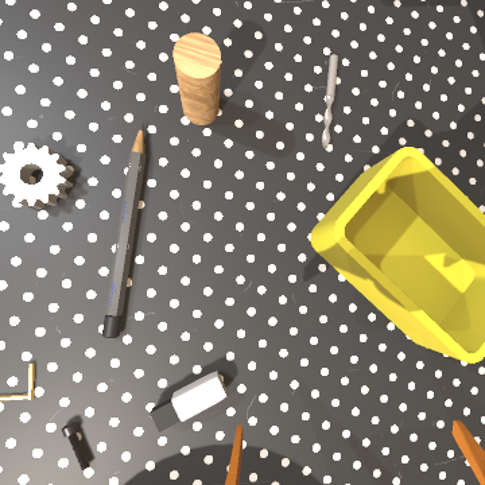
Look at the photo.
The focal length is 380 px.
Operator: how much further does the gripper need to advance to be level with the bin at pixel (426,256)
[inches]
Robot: Depth-wise, along the approach, the bin lies in front of the fingers by 5.2 inches.
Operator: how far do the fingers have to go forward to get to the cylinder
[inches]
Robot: The fingertips would draw even with the cylinder after a forward move of 3.1 inches.
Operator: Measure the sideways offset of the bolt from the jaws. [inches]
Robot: The side offset from the fingertips to the bolt works out to 5.9 inches left.
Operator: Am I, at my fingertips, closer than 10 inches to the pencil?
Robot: Yes
